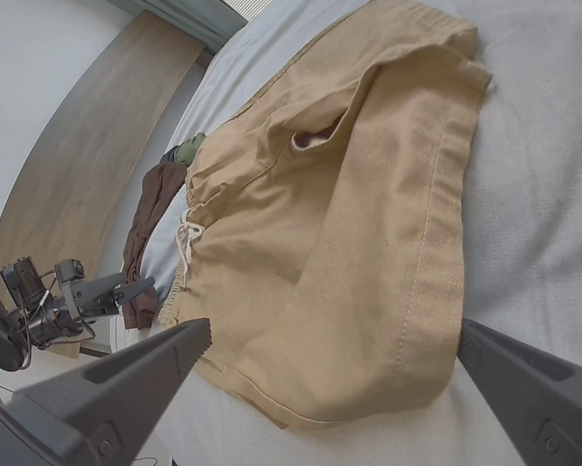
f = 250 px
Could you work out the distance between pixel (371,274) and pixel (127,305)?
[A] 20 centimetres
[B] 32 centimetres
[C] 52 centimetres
[C]
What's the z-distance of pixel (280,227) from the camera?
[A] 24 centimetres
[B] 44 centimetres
[A]
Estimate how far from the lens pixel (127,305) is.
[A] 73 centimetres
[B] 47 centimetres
[B]
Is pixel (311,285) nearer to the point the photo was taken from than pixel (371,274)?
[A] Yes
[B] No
[B]
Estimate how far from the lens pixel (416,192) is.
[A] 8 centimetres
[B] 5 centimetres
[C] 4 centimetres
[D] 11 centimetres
[D]
